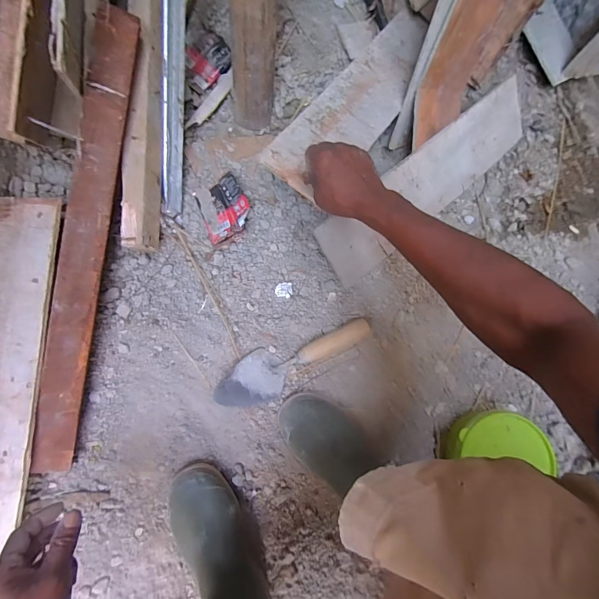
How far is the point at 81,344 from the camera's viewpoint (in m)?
0.491

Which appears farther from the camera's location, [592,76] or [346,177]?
[592,76]

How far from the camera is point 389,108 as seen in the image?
555mm

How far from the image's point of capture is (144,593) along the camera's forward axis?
0.517 meters

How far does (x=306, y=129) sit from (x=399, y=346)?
0.413 meters

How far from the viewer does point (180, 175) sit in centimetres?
54.9

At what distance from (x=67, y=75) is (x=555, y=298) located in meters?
0.562

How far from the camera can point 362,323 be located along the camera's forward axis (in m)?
0.581

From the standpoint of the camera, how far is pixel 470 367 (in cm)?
65.4

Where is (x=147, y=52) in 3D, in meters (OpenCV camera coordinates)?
(-0.228, -0.371, 0.501)

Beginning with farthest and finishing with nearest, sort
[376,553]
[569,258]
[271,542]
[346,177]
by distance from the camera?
1. [569,258]
2. [271,542]
3. [346,177]
4. [376,553]

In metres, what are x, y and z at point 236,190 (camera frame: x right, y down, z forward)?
(-0.105, -0.182, 0.560)

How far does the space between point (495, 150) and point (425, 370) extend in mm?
461

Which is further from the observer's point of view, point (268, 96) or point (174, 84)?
point (268, 96)

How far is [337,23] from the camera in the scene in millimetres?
632

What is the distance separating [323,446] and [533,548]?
41.9 centimetres

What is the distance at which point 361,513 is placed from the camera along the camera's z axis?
0.209m

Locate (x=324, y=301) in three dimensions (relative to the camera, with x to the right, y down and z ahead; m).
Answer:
(0.045, 0.003, 0.612)

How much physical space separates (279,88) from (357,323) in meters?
0.445

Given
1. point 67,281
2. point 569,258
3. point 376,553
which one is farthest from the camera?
point 569,258

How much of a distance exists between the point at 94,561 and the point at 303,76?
2.894ft

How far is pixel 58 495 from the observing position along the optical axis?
51.4 centimetres

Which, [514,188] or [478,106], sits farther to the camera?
[514,188]
